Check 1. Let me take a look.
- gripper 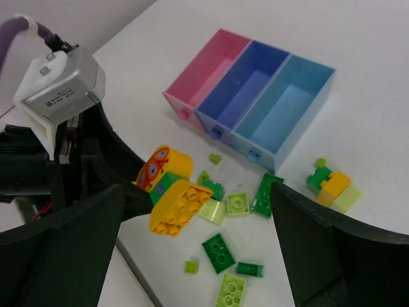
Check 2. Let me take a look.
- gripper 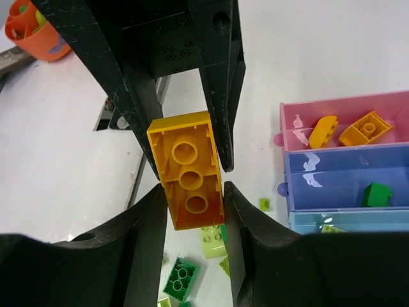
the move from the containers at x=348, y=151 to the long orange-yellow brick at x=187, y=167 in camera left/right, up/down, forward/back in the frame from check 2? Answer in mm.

left by 183 mm, down by 12 mm and back by 169 mm

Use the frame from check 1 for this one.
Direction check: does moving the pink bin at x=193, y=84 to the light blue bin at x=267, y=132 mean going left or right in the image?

right

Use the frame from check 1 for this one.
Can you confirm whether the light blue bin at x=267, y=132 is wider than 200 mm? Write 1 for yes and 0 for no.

0

